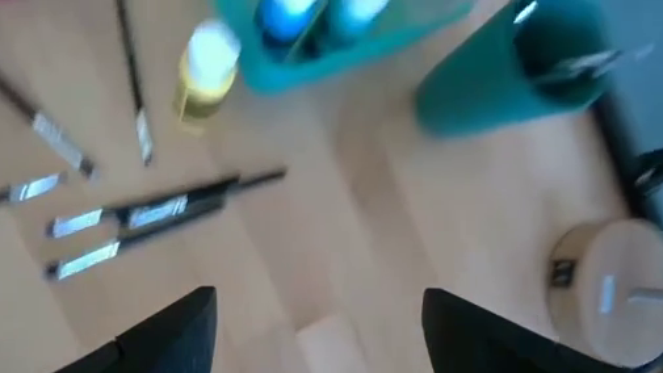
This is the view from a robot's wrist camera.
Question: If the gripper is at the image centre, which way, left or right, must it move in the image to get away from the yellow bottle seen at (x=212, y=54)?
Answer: right

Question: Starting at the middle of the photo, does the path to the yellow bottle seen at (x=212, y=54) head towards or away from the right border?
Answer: away from

